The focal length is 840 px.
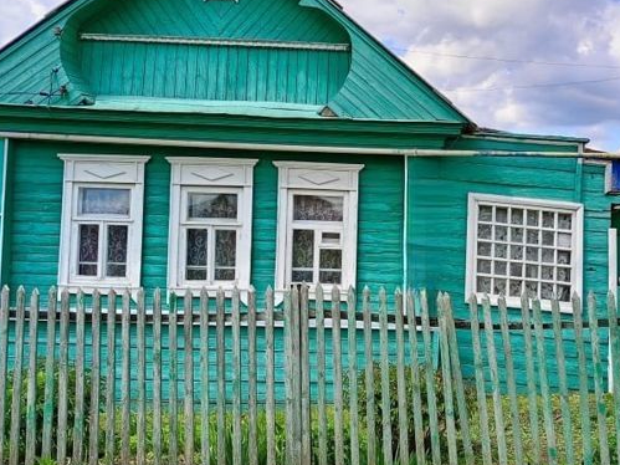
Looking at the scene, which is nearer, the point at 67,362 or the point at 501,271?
the point at 67,362

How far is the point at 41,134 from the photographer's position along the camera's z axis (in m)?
10.8

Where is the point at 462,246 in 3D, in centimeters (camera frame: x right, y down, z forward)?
(201, 19, 1094)

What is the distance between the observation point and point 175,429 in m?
5.80

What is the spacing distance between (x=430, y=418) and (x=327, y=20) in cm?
698

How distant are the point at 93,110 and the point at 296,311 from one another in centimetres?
575

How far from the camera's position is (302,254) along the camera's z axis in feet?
36.1

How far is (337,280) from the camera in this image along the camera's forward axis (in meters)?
11.0

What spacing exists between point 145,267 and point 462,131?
442cm

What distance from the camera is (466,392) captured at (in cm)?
602

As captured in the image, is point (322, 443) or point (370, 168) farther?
point (370, 168)

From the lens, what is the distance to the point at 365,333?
5.80m

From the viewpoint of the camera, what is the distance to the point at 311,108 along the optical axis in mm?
11090

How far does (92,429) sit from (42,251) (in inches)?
220

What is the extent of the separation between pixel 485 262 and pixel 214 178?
3.73m

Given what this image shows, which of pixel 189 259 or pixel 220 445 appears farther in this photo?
pixel 189 259

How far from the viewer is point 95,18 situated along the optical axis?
1150 cm

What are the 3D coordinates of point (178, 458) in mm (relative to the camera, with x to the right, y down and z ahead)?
(-901, 1560, 5979)

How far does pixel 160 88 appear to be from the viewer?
11.4 meters

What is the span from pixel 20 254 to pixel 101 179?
136 centimetres

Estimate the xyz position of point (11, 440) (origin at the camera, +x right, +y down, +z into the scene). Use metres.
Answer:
(-1.97, 1.39, 5.88)
